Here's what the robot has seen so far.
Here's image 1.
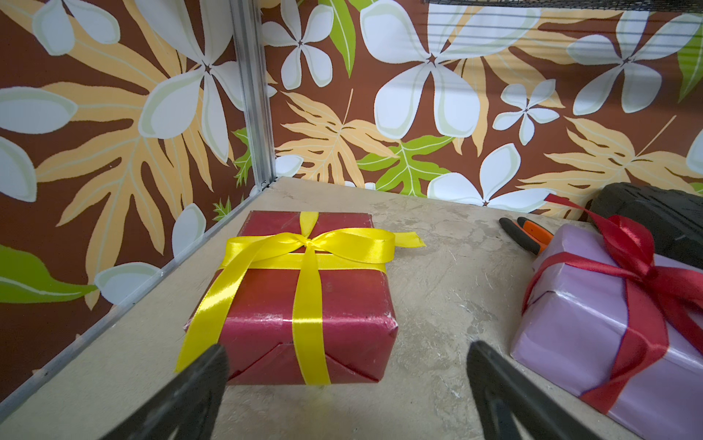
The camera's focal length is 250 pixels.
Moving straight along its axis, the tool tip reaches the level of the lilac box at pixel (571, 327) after 67 mm.
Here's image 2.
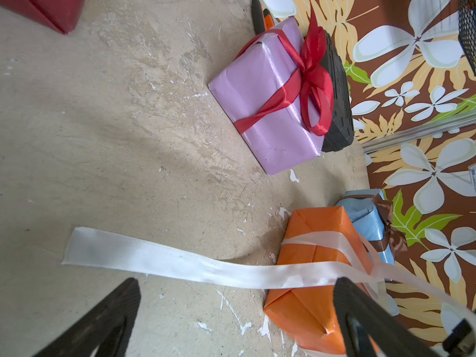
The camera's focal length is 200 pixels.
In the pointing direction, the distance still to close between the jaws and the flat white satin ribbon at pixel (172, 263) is 53 mm.
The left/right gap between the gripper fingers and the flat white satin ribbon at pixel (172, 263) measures 55 mm left.
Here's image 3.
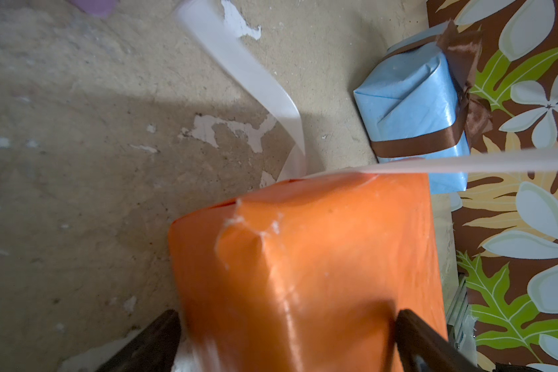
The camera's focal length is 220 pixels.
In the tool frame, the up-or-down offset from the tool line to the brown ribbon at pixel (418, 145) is 31 mm up.
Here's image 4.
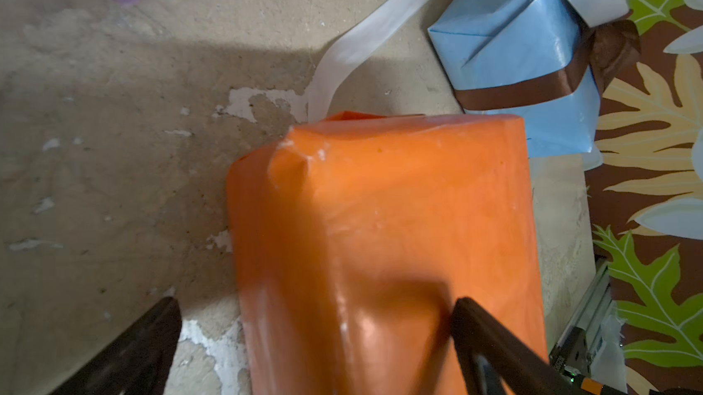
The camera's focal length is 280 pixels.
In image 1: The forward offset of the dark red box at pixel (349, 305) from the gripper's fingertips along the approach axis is 64 mm.
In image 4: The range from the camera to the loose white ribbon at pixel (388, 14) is 208 mm.
